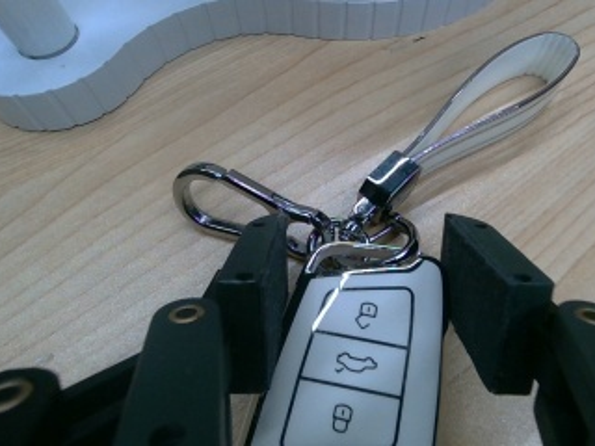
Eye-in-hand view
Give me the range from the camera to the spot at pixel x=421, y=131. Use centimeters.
Roughly 13.3 cm.

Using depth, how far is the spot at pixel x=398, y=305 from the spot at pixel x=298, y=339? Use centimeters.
Roughly 2.2 cm.

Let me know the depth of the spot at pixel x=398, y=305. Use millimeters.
Roughly 83 mm.

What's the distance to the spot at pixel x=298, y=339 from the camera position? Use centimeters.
Roughly 8.1 cm.

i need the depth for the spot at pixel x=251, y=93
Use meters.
Roughly 0.144 m.

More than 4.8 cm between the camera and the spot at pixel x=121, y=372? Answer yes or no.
Yes.

